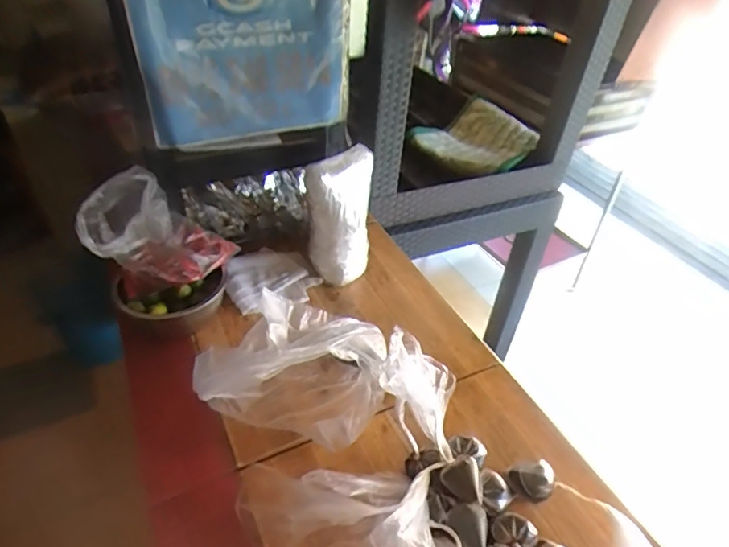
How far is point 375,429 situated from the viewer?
63.9 cm

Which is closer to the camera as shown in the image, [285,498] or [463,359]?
[285,498]

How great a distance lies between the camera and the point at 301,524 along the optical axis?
520mm

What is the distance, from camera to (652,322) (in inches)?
75.83

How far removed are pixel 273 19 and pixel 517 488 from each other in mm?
643

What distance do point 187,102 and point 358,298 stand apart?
0.39 m

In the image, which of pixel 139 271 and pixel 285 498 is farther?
pixel 139 271

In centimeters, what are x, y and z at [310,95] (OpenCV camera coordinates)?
(-7.6, -25.2, 70.2)

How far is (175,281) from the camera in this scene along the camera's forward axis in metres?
0.68

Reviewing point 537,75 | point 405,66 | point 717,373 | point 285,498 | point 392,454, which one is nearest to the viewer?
point 285,498

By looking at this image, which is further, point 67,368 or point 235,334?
point 67,368

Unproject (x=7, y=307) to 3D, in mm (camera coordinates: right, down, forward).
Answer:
(-1017, 97, 1411)

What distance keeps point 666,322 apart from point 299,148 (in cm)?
174.9

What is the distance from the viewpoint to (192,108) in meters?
0.65

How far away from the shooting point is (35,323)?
4.689 feet

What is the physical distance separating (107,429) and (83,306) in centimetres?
48.7

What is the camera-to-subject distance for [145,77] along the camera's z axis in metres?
0.58

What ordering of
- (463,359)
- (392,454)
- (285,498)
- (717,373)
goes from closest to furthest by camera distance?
1. (285,498)
2. (392,454)
3. (463,359)
4. (717,373)

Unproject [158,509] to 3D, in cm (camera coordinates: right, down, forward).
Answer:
(-22.9, 26.3, 55.1)

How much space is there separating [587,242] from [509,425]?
58.87 inches

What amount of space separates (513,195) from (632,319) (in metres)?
1.04

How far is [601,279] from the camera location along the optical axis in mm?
1977

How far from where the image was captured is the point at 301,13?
0.63 m
